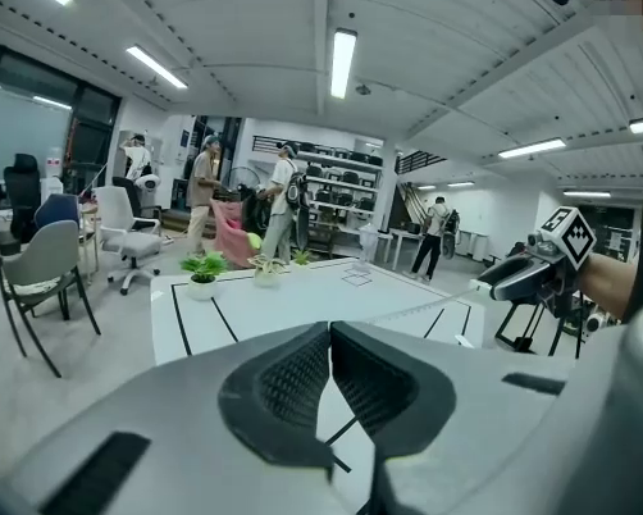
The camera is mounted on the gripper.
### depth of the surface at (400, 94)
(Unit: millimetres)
Roughly 1977 millimetres.

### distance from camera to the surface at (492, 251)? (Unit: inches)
Roughly 145.5 inches.

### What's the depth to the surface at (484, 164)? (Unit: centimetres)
Roughly 318.1 centimetres.

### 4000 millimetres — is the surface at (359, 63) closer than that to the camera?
Yes.

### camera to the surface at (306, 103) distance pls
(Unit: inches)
Roughly 112.6 inches.

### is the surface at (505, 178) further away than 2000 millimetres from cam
Yes.

